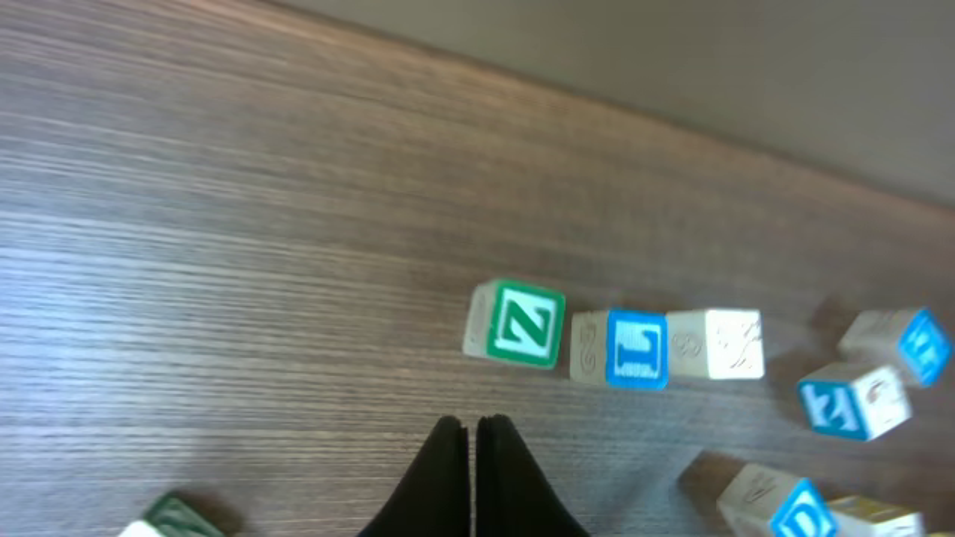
- For someone standing opposite the camera and facing it, is the green-faced cube at [515, 318] to their right or left of the cream cube at [714, 334]?
- right
- If the green-faced cube at [515, 318] were spun around to face directly toward the cream cube at [714, 334], which side of the picture would it be facing, left or right?
- right
